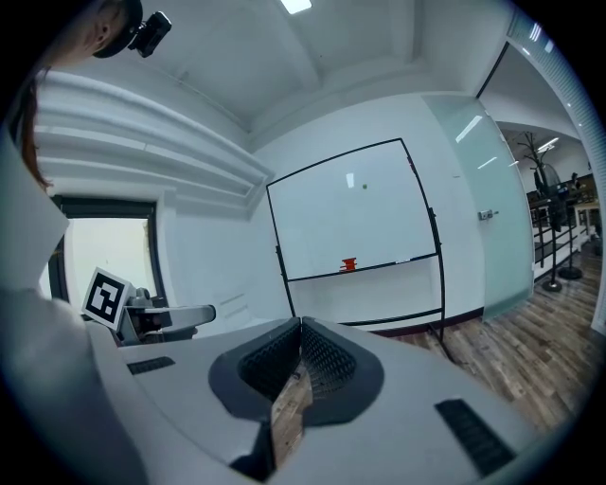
> How far into the scene is the magnet at (349, 264), counting from the camera (mm)? Number only.
1034
> Checking: how far is the magnet at (349, 264) from the point at (360, 135) (mm)? Number only.
1311
> Depth of the point at (364, 255) from the viewer (mm)? Number only.
992
> The point at (300, 228) or the point at (314, 147), which one's closer?
point at (300, 228)
> Can you tell me whether the point at (283, 247) or the point at (395, 237) is closer to the camera?
point at (395, 237)
> Checking: how far is the point at (283, 247) from the point at (337, 296) (mm)? Number only.
734
> how far between the point at (364, 255) and the point at (300, 228)
(Unit: mm) Number only.
535
> How far is the point at (337, 296) from me, looking through this camera (mm)? Number only.
1398
